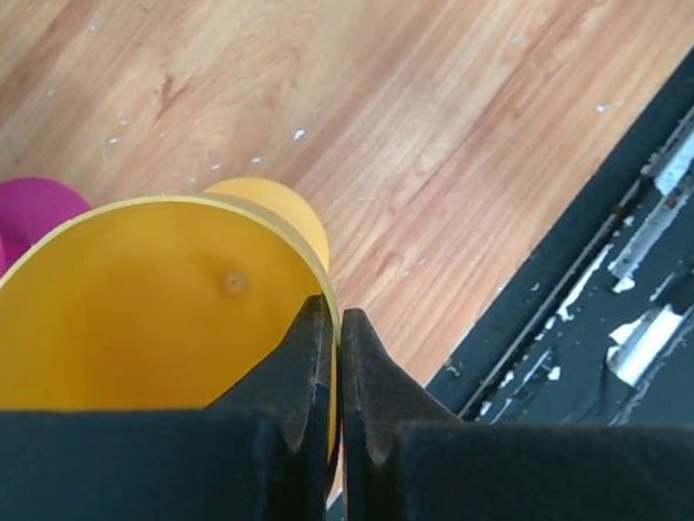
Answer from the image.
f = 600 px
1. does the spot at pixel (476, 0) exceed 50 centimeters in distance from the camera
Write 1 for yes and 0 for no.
0
